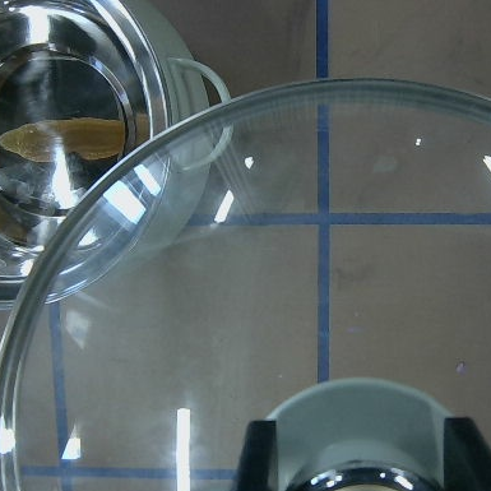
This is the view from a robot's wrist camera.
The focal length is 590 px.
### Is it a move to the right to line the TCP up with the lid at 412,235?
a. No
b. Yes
b

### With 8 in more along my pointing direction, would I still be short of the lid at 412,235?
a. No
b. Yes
b

